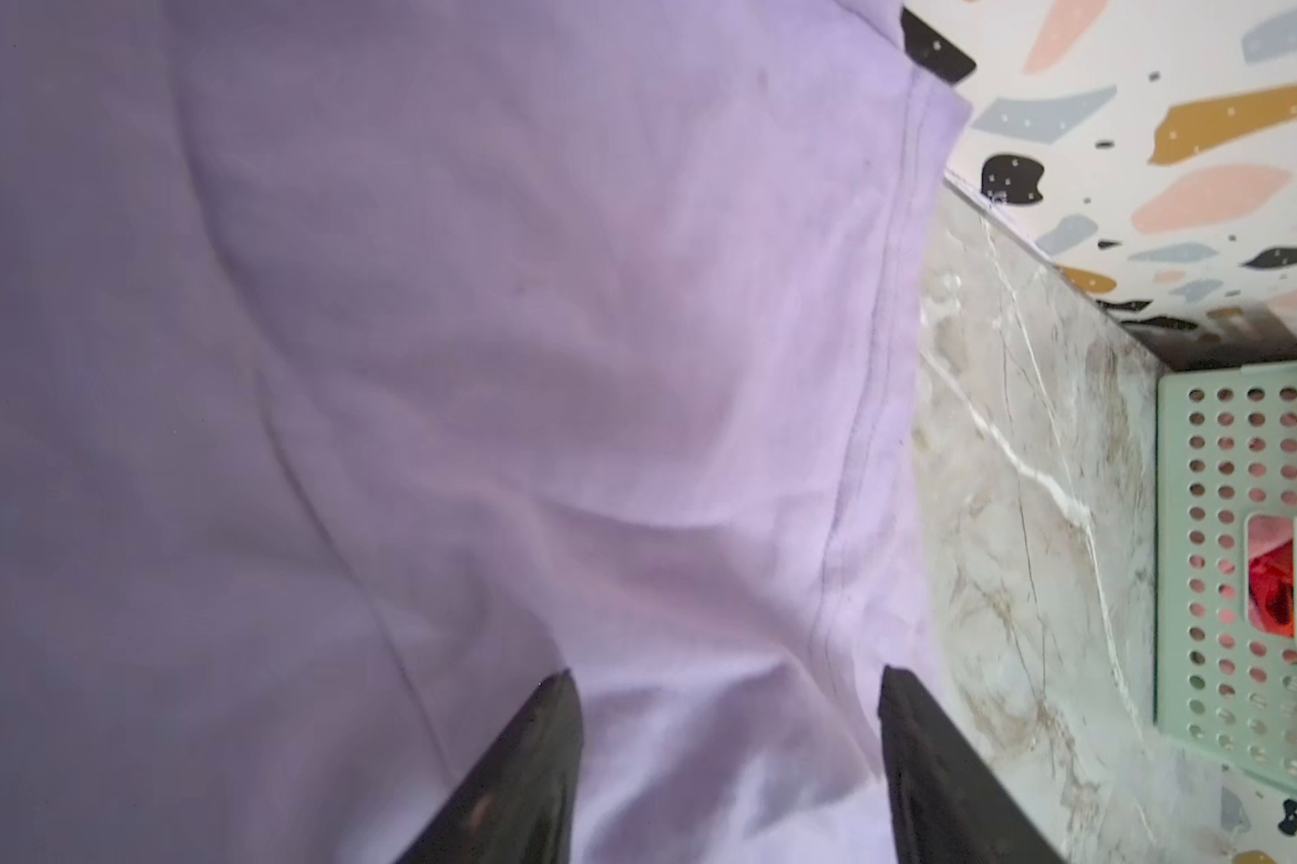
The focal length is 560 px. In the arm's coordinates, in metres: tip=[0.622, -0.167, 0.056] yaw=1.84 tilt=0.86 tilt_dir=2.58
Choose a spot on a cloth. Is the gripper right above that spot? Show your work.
Cloth: pixel (438, 175)
Where the gripper would land: (624, 654)
Gap right in the picture ≈ -0.038 m
Gap up in the picture ≈ 0.086 m
Picture right, in the arm's axes = (cos(yaw), sin(yaw)) = (cos(1.84), sin(1.84)) = (-0.266, 0.964)
Picture up, in the arm's axes = (-sin(yaw), cos(yaw)) = (-0.964, -0.266)
Move = gap right × picture right + gap up × picture up = -0.038 × (-0.266, 0.964) + 0.086 × (-0.964, -0.266) = (-0.073, -0.060) m
Goal = tip + move = (0.622, -0.167) + (-0.073, -0.060) = (0.549, -0.227) m
Length of the move = √((-0.073)² + (-0.060)²) = 0.094 m
Lined up (within 0.02 m)? 0.094 ≥ 0.02, so no
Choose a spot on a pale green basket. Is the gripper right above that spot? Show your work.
Pale green basket: pixel (1248, 694)
Where the gripper would land: (624, 654)
Gap right in the picture ≈ 0.414 m
Gap up in the picture ≈ -0.109 m
Picture right, in the arm's axes = (cos(yaw), sin(yaw)) = (cos(1.84), sin(1.84)) = (-0.266, 0.964)
Picture up, in the arm's axes = (-sin(yaw), cos(yaw)) = (-0.964, -0.266)
Move = gap right × picture right + gap up × picture up = 0.414 × (-0.266, 0.964) + (-0.109) × (-0.964, -0.266) = (-0.005, 0.428) m
Goal = tip + move = (0.622, -0.167) + (-0.005, 0.428) = (0.617, 0.261) m
Length of the move = √((-0.005)² + 0.428²) = 0.428 m
Lined up (within 0.02 m)? 0.428 ≥ 0.02, so no
